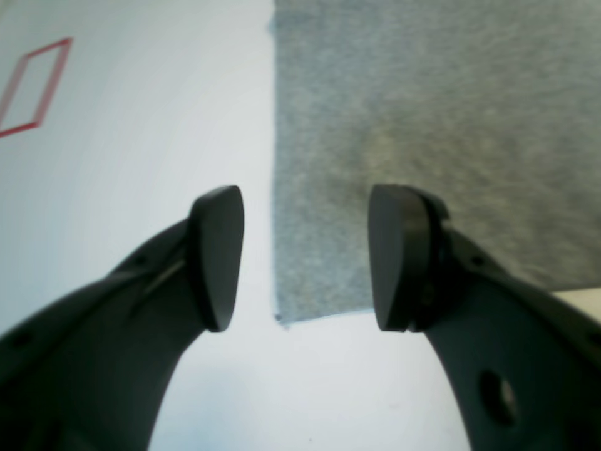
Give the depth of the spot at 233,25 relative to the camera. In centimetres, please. 38.3 cm.
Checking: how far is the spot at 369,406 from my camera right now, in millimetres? 186 mm.
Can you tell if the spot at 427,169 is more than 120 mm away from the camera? Yes.
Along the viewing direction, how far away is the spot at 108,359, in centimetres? 6.6 cm.
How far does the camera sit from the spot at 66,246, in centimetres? 32.0 cm.
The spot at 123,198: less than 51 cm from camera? Yes.
